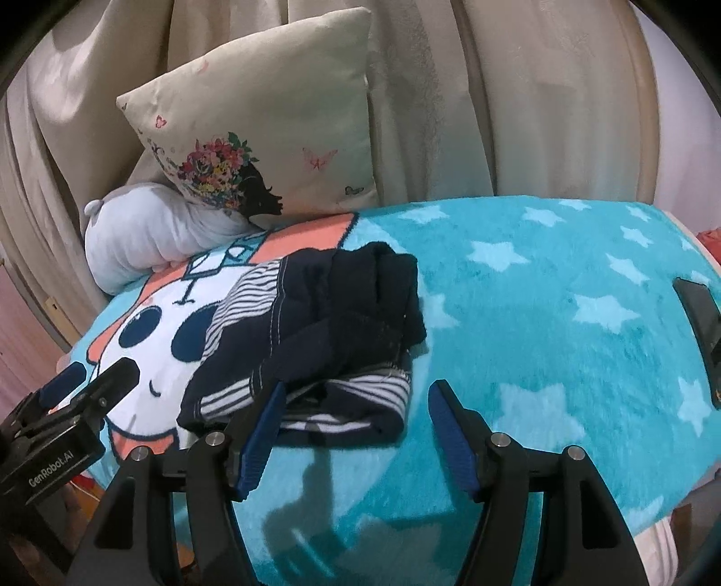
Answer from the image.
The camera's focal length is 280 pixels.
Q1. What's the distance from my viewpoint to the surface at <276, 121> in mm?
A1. 242 mm

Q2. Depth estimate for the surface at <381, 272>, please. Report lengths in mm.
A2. 177 mm

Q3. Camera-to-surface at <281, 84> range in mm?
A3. 207 mm

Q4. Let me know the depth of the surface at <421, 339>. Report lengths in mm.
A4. 171 mm

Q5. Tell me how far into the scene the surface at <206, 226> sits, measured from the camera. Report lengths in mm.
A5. 387 mm

